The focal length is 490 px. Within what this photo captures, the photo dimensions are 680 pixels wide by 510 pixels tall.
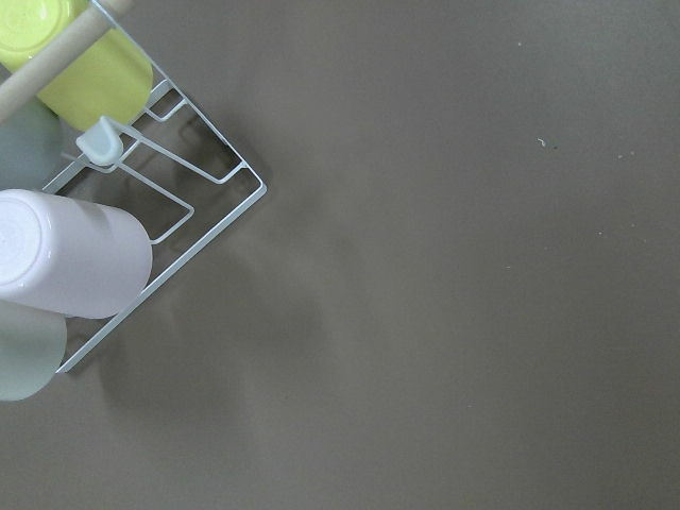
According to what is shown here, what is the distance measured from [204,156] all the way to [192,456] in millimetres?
242

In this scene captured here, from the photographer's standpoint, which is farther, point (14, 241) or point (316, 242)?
point (316, 242)

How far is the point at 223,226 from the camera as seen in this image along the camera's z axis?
40.6cm

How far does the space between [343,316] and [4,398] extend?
0.229 metres

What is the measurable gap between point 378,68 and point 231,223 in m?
0.181

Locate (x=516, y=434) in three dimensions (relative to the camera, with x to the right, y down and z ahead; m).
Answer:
(0.130, 0.130, 0.365)

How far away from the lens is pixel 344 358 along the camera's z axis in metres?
0.385

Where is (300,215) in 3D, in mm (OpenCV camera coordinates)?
(-33, -35, 406)

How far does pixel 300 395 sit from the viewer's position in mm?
383

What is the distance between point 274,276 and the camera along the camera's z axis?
0.400 meters

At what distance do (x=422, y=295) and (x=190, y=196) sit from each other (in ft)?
0.684

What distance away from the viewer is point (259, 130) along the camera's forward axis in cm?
42.0

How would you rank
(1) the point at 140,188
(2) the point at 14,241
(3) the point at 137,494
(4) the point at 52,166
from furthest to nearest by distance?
(1) the point at 140,188 > (3) the point at 137,494 > (4) the point at 52,166 > (2) the point at 14,241

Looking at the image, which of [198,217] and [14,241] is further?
[198,217]

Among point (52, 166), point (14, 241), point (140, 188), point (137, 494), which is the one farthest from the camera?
point (140, 188)

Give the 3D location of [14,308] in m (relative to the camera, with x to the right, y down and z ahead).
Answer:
(-0.187, 0.029, 0.283)

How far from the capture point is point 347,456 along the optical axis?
1.224ft

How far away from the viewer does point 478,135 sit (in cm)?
40.3

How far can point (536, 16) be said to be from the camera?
414 mm

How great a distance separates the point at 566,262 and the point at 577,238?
0.069 feet

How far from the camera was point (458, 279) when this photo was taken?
1.267ft

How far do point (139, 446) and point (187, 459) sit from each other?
0.132 feet

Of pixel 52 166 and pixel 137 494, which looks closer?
pixel 52 166
